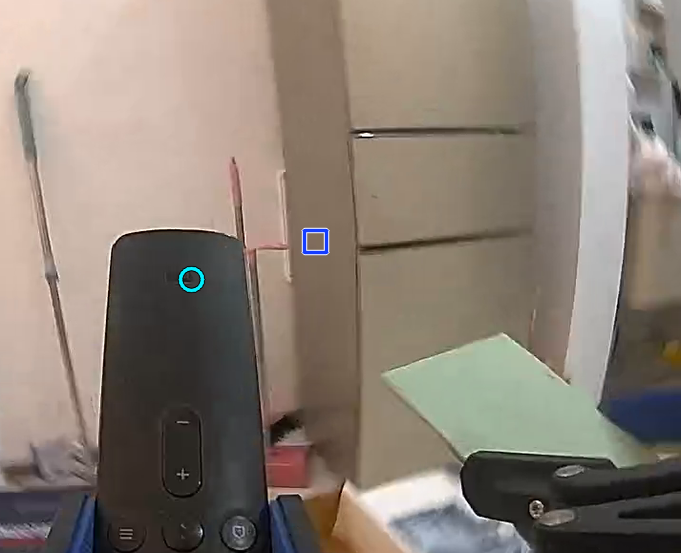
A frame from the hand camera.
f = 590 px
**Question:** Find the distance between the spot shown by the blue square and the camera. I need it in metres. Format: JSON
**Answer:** {"value_m": 1.50}

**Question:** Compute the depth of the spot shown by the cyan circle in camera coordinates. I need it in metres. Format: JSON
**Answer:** {"value_m": 0.14}

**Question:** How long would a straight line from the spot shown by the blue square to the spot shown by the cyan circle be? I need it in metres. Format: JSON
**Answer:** {"value_m": 1.36}

